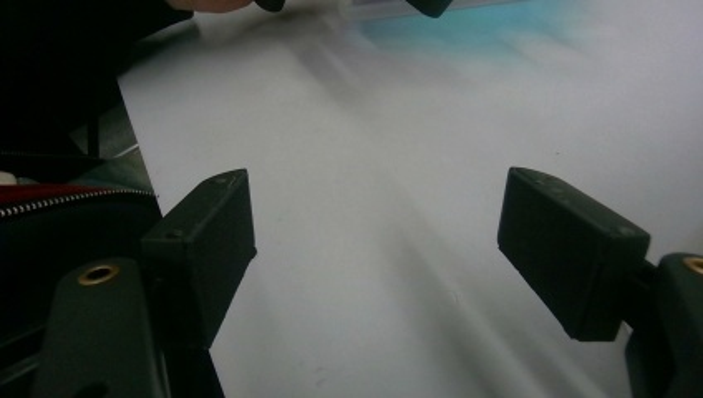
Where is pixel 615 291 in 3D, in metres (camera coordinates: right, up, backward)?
(0.054, -0.019, -0.073)

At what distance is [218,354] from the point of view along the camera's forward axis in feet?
0.53

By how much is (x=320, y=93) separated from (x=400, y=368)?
170 millimetres

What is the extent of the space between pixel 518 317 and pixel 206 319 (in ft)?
0.38

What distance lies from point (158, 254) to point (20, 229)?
0.18m

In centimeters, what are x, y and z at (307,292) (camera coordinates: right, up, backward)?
(-2.0, -4.3, -16.5)

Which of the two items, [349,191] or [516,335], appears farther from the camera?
[349,191]

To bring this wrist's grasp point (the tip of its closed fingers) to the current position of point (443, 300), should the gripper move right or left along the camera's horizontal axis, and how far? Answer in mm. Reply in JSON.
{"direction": "right", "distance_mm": 29}

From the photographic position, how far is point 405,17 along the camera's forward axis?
0.26 m

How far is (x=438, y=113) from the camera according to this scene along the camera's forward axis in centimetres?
20.3

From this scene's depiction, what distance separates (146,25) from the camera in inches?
12.03

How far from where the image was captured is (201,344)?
7.4 centimetres

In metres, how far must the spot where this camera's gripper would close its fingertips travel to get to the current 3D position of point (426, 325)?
0.06

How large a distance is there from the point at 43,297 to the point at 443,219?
21.3cm

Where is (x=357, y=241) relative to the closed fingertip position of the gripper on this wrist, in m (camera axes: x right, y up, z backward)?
(-0.006, -0.014, -0.060)

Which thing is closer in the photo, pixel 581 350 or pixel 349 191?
pixel 581 350

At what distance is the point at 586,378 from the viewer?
123mm

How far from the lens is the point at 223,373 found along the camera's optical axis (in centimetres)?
15.5

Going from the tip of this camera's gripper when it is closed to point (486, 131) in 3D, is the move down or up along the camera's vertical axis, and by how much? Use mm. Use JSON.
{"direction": "up", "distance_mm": 42}

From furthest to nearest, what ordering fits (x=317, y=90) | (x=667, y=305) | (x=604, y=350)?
(x=317, y=90)
(x=604, y=350)
(x=667, y=305)

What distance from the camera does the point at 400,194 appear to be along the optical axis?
18.1cm

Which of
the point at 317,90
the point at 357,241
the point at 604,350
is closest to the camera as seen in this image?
the point at 604,350

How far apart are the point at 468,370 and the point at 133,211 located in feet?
0.69

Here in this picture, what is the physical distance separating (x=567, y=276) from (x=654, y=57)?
18.1 cm

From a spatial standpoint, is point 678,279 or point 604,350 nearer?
point 678,279

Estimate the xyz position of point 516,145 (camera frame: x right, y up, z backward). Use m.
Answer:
(0.083, 0.027, -0.179)

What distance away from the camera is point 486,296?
14.5cm
